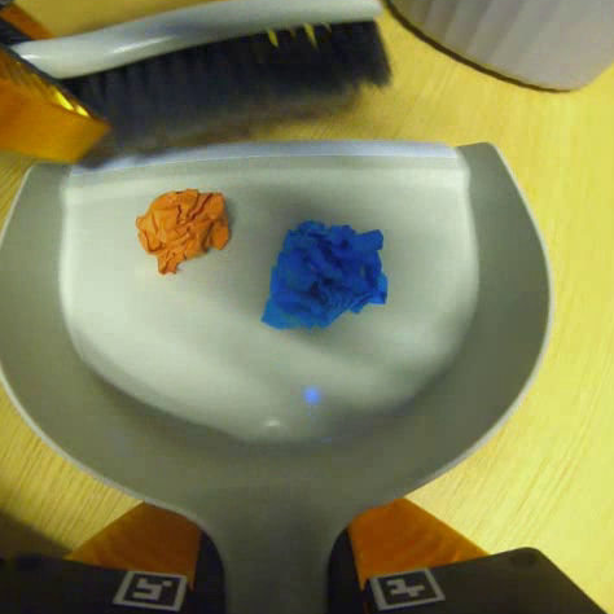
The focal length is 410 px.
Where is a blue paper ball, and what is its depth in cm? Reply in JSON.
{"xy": [325, 272], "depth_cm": 16.3}
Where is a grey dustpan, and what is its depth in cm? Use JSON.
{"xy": [270, 385], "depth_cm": 16.3}
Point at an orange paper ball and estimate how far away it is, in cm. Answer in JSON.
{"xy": [183, 226], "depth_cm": 17.5}
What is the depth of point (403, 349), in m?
0.162
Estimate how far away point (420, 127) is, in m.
0.226
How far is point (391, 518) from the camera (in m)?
0.101
